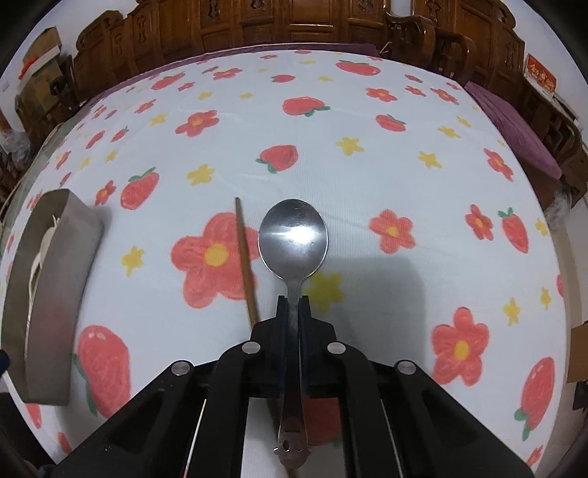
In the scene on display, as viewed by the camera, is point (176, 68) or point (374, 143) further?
point (176, 68)

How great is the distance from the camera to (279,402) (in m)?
0.10

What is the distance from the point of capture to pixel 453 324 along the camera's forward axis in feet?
0.38

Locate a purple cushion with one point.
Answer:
[514,124]

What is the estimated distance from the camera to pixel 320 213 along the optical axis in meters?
0.16

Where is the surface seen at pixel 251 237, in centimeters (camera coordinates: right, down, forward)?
(-2.7, -0.7, 15.1)

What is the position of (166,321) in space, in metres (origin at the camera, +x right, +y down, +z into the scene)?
(-0.083, 0.049, 0.128)

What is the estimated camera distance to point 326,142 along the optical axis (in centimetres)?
19.0

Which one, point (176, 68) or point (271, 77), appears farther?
point (176, 68)

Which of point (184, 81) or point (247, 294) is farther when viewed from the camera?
point (184, 81)

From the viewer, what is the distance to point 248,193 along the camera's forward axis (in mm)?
167

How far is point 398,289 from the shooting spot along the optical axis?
131 mm

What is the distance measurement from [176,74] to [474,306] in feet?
2.02

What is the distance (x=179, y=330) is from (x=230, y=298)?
0.04 meters

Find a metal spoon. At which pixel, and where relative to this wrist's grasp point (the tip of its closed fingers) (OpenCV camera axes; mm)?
(294,238), offset (0, -42, 10)

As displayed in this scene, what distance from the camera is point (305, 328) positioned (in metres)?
0.09

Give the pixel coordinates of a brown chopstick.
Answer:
(244, 257)

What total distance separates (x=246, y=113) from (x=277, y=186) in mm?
125

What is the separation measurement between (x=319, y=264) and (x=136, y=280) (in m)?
0.14

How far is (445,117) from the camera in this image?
22.1 centimetres
